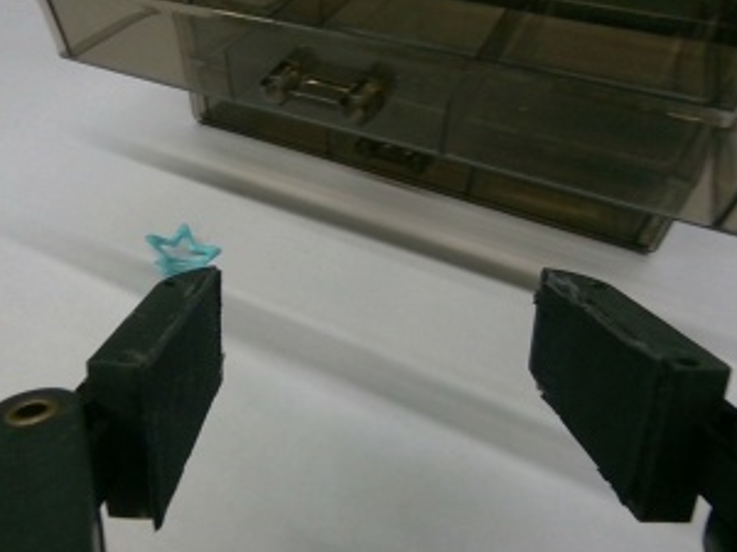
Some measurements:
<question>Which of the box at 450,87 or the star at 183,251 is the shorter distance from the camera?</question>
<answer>box</answer>
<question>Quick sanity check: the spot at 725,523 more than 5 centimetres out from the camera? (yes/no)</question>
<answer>Yes.</answer>
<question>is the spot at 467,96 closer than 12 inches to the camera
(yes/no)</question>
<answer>Yes.</answer>
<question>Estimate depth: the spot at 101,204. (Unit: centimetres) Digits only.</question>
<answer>23.8</answer>
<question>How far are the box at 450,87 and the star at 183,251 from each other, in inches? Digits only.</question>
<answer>5.2</answer>
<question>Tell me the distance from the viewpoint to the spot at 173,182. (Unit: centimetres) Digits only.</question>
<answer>25.2</answer>
